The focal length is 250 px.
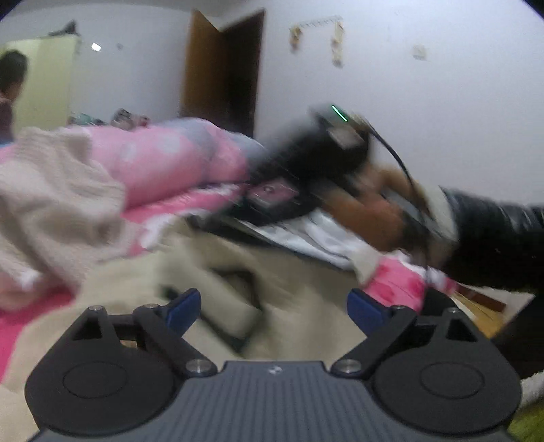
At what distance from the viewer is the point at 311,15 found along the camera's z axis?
1463 mm

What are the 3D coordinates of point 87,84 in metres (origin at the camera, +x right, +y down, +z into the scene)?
(-1.782, -1.398, 1.616)

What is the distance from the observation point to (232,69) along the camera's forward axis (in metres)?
2.263

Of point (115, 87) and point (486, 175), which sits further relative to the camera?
point (115, 87)

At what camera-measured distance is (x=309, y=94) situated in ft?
5.601

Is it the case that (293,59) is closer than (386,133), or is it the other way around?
(386,133)

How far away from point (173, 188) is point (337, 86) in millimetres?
1375

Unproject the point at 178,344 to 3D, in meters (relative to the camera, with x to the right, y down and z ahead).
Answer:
(-0.029, 0.034, 0.067)

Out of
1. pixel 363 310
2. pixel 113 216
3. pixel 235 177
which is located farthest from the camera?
pixel 235 177

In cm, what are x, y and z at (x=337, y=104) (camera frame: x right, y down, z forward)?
(44.1, -88.3, 157.1)

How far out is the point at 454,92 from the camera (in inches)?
39.44

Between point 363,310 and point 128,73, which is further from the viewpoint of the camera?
point 128,73

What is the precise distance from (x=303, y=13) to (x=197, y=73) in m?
1.147

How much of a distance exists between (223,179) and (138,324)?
1.000m

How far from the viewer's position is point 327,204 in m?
0.232

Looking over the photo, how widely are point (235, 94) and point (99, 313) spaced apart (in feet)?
8.750

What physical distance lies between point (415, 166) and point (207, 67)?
85.27 inches

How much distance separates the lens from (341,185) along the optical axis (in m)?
0.229

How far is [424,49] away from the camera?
1028mm

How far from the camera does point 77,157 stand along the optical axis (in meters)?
0.474

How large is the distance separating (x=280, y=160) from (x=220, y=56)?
283.0 cm

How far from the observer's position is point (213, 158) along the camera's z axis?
0.967 meters

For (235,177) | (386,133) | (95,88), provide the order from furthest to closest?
(95,88), (386,133), (235,177)
